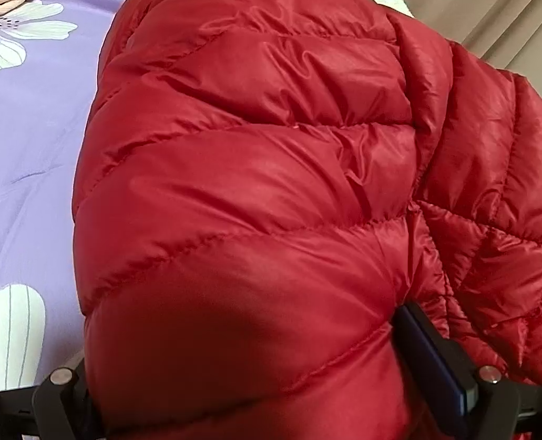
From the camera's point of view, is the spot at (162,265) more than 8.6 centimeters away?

no

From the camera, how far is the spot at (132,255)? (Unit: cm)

6.7 centimeters

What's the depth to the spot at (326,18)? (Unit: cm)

9.6 centimeters

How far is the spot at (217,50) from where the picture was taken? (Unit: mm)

83 millimeters

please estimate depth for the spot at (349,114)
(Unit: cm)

9.5 centimeters

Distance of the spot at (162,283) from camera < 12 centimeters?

yes

